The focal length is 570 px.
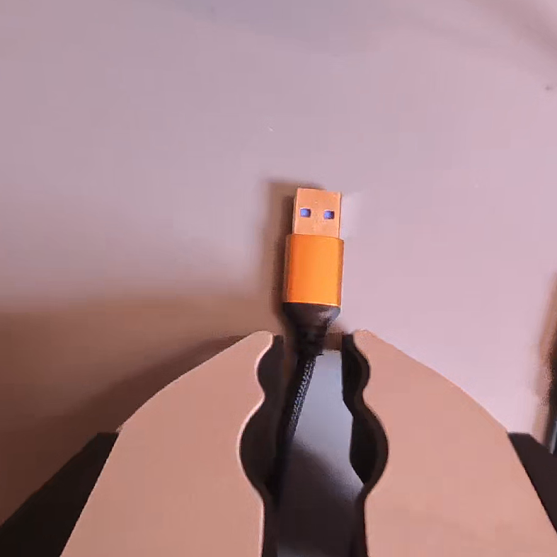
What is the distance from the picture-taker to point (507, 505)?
75 mm

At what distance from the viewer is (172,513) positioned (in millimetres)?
76

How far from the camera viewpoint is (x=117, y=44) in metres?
0.171

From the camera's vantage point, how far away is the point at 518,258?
0.484ft

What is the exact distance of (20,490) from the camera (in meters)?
0.144

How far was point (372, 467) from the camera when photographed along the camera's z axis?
0.088 metres

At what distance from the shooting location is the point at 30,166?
165 mm

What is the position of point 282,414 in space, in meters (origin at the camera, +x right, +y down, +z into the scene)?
(0.002, 0.036, 0.142)

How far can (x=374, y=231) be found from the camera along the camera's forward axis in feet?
0.501

